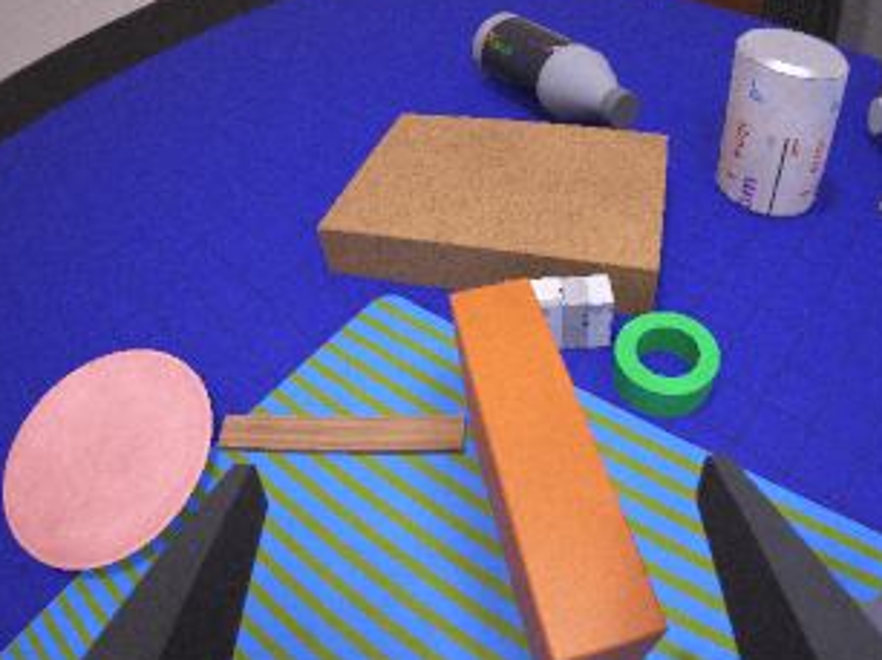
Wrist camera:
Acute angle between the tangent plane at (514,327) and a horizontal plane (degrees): 0 deg
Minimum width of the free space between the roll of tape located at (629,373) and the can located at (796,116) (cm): 13 cm
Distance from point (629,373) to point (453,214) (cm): 13 cm
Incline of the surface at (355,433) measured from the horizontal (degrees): 2 deg
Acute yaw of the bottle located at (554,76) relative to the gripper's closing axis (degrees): 60 deg
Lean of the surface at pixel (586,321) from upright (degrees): 0 deg
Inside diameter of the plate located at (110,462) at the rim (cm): 13 cm
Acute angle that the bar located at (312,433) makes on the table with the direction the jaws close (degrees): 2 deg
